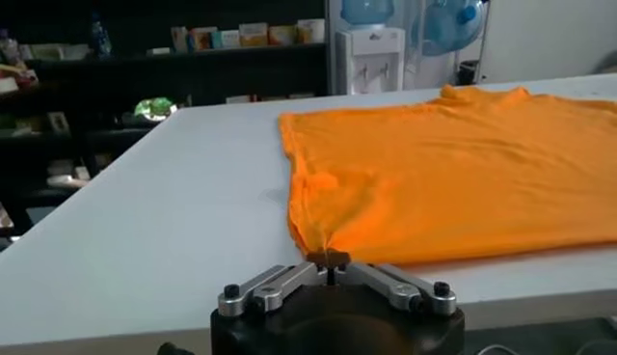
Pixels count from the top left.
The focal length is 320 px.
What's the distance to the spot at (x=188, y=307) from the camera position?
22.2cm
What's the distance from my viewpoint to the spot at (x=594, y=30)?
189.5cm
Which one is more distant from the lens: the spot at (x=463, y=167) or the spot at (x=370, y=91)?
The spot at (x=370, y=91)
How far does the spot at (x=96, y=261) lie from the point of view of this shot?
27.3cm
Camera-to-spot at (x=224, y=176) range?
40.5cm
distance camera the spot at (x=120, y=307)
22.5cm
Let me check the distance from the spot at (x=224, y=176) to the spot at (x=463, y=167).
29.4cm
